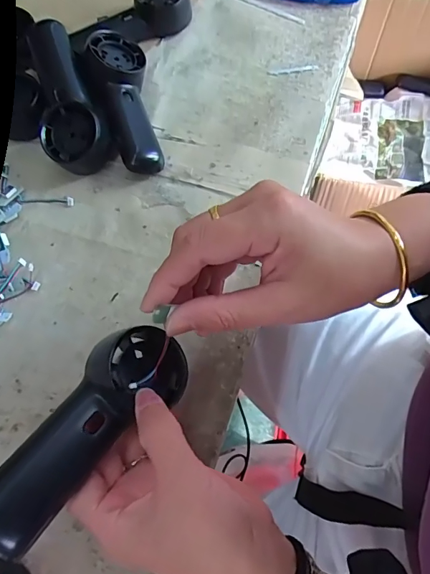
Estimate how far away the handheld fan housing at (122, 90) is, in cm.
40.8
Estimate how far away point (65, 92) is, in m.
0.38
